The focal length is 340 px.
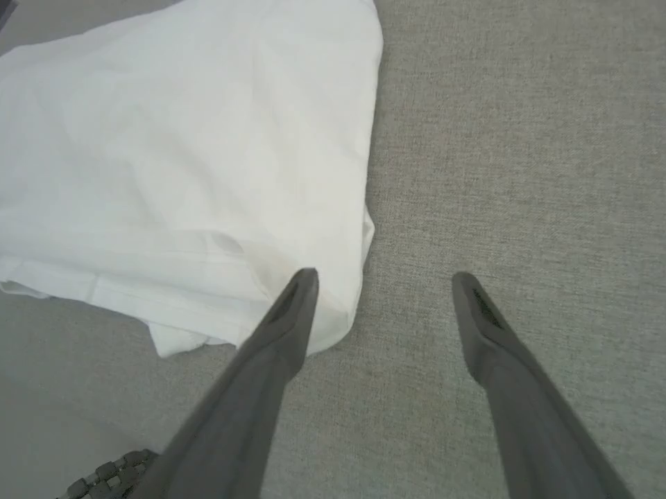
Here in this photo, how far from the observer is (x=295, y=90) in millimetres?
175

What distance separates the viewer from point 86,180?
0.746 feet

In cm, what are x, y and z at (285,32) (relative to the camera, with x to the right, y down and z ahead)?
(-2.5, -11.5, 18.3)

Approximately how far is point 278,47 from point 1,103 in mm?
231

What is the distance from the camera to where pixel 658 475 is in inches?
4.15

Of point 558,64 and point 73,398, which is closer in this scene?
point 558,64

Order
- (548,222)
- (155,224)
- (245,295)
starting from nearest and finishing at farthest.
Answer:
(548,222), (245,295), (155,224)

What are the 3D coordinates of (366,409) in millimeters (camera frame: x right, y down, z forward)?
(15, 72, 153)

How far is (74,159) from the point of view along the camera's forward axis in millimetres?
231

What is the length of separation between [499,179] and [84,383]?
272 mm

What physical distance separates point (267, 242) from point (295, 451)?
10.1cm

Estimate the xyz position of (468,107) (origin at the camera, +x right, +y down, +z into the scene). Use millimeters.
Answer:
(64, -67, 155)

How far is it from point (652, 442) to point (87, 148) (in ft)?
1.040

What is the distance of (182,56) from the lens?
206 mm

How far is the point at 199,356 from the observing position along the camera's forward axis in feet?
0.648

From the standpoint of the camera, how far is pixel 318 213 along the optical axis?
0.163m

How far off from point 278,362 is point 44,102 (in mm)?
270

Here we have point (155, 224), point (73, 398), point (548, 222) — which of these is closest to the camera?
point (548, 222)

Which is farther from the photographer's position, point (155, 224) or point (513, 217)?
point (155, 224)

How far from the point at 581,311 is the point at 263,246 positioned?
13.9cm

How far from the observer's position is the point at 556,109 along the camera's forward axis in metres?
0.139

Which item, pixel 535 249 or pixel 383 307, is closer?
pixel 535 249

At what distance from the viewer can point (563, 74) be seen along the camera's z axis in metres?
0.141
